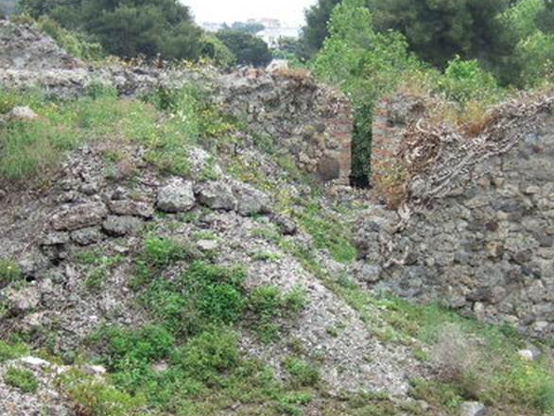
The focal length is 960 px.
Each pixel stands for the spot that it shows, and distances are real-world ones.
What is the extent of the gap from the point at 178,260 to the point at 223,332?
84 cm

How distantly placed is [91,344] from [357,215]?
5.08 meters

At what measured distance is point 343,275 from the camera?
30.4ft

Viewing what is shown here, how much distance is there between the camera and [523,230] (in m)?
9.61

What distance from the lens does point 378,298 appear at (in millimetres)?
9272

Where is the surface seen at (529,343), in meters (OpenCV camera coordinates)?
(2.44, 1.31, 9.32)

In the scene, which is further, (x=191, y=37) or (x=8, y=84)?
(x=191, y=37)

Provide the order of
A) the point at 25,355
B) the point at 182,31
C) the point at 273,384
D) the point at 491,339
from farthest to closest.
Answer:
the point at 182,31, the point at 491,339, the point at 273,384, the point at 25,355

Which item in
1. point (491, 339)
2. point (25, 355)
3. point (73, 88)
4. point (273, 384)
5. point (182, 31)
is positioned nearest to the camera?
point (25, 355)

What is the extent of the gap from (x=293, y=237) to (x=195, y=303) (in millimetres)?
1866

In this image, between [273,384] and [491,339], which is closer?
[273,384]

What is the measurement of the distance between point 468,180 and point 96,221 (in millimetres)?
3692

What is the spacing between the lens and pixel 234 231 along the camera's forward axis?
8476 mm

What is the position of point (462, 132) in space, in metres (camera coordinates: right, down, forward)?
(1.89, -0.76, 9.89)

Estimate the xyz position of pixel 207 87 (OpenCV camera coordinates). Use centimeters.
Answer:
(-90, -156, 1257)

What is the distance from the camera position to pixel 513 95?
1121cm

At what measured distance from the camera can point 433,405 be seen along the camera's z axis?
7.27 meters

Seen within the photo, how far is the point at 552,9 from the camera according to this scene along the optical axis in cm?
3259

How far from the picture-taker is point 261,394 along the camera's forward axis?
6.98 m

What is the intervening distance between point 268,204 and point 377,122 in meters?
3.83

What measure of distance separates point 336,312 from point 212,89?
17.5 ft

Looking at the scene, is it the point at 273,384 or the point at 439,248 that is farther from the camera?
the point at 439,248

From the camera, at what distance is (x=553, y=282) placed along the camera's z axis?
9.56 m
